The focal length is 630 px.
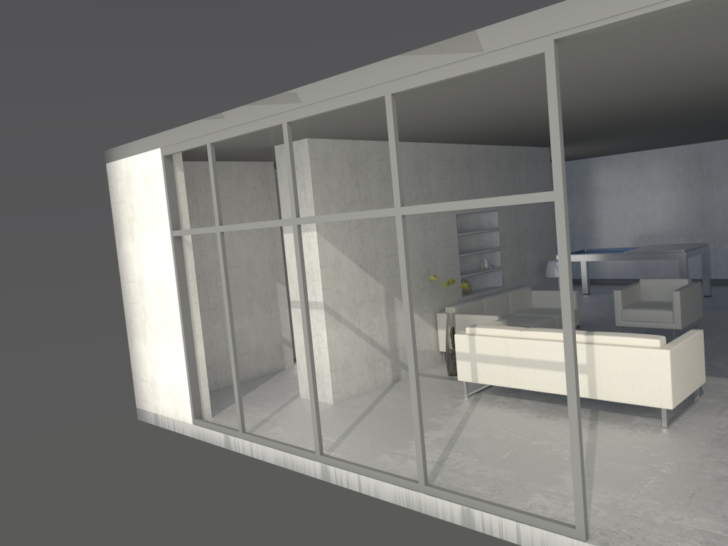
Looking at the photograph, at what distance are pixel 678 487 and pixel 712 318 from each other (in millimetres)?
5410

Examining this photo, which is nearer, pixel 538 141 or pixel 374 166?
pixel 374 166

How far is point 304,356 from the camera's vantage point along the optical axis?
619 centimetres

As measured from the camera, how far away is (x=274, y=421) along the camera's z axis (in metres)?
5.60

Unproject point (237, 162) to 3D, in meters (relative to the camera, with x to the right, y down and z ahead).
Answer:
(-1.44, -1.26, 7.18)

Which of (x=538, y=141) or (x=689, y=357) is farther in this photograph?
(x=538, y=141)

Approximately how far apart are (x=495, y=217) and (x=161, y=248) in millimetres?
4289

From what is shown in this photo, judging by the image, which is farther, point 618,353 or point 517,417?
point 517,417

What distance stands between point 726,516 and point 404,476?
6.07 ft

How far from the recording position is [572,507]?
3540 millimetres

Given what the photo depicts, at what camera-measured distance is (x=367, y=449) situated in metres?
4.72

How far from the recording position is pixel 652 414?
4.91 metres

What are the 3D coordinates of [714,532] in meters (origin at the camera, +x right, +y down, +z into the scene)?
(1.75, 1.30, 3.15)

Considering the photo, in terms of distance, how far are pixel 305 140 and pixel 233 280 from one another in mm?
2085

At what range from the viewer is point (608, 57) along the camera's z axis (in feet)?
11.8

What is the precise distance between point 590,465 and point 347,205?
3.24 m

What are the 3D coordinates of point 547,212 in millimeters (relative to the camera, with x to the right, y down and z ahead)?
(2621, -860, 9026)

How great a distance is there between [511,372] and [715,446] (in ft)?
5.42

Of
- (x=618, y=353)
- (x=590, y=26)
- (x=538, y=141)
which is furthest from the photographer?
(x=538, y=141)

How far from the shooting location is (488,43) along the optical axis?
3.20 m

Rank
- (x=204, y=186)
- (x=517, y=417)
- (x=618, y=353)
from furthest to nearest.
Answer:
1. (x=204, y=186)
2. (x=517, y=417)
3. (x=618, y=353)

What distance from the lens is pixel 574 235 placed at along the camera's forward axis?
1276 cm

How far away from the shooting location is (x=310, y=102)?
4148mm
